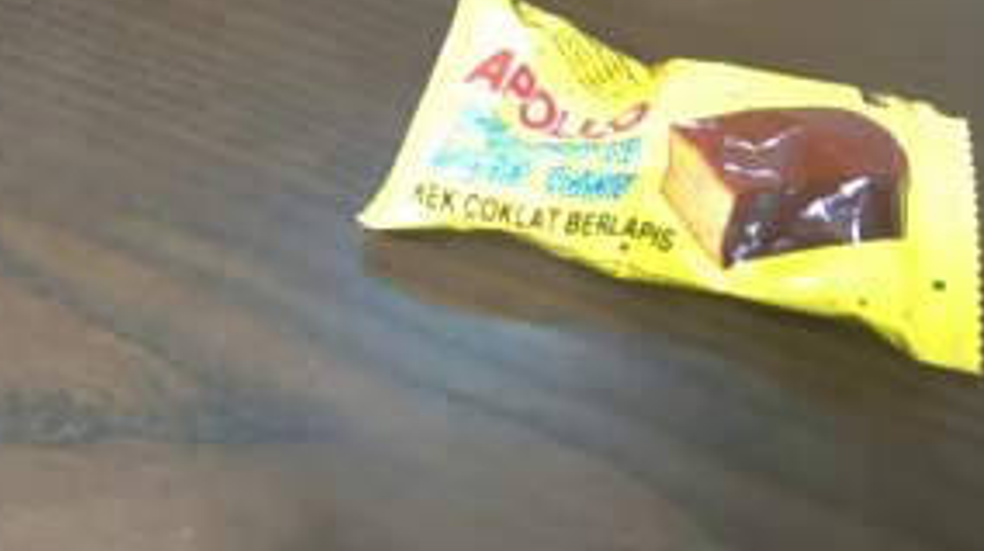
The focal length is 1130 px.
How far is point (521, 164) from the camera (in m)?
0.194
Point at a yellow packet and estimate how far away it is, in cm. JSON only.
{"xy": [774, 188], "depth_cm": 19.5}
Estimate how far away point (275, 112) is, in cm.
21.8
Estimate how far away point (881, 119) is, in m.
0.204
